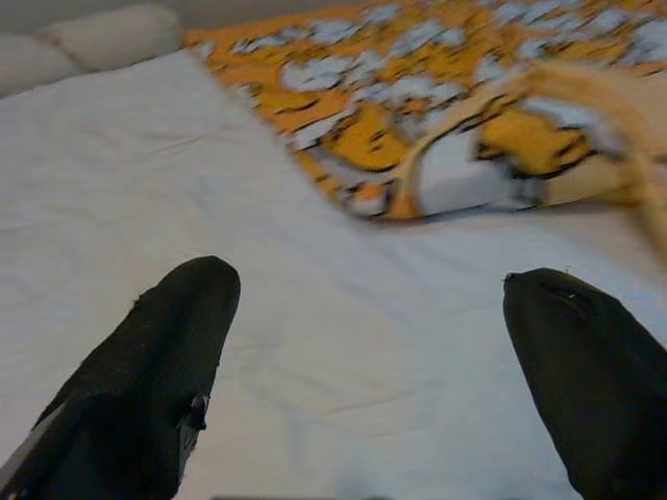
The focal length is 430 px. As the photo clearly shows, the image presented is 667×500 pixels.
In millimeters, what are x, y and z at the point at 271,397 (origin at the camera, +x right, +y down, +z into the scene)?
(-40, 95, 275)

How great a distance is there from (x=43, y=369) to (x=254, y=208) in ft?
0.74

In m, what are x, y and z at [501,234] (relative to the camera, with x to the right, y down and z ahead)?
(0.144, -0.014, 0.361)

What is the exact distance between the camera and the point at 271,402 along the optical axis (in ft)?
0.90

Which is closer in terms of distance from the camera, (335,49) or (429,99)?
(429,99)

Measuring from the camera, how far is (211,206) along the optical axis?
18.00 inches

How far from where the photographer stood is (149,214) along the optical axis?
0.46 meters

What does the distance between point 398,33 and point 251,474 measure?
86.7cm

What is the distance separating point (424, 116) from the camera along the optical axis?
50.4 centimetres

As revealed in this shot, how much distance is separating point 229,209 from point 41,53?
80.5cm

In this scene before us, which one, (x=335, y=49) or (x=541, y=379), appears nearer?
(x=541, y=379)

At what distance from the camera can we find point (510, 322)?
3.91 inches

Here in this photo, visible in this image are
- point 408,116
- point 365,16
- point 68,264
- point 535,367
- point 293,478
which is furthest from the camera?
point 365,16

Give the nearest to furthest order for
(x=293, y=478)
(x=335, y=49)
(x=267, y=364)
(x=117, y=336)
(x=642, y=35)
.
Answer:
(x=117, y=336)
(x=293, y=478)
(x=267, y=364)
(x=642, y=35)
(x=335, y=49)

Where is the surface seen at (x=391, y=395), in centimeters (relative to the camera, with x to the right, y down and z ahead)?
(3.7, 9.1, 26.8)

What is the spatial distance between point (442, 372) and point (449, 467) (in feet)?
0.19

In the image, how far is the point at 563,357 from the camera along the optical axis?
0.08 m

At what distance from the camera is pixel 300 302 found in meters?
0.34

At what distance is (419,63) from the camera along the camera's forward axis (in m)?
0.70

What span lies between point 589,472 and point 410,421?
0.644ft

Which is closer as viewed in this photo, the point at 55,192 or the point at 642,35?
the point at 55,192

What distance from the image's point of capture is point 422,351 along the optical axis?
289 mm

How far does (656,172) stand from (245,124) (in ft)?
1.61
